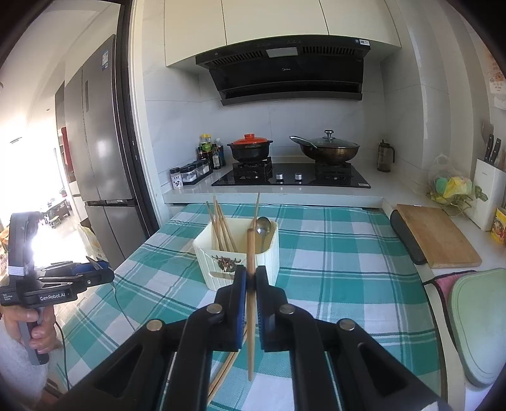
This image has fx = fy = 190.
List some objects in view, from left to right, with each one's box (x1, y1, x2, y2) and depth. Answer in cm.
black range hood: [196, 35, 370, 105], 76.8 cm
black gas stove: [212, 157, 371, 188], 98.4 cm
black pot with orange lid: [227, 133, 273, 163], 94.4 cm
metal spoon: [256, 217, 271, 253], 43.1 cm

